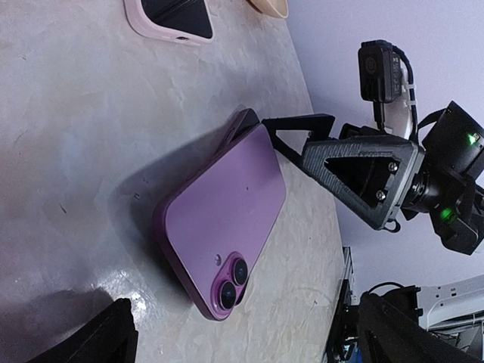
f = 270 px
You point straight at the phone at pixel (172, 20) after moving 4 cm left and 11 cm up.
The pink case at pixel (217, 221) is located 5 cm from the end effector's fingertips.
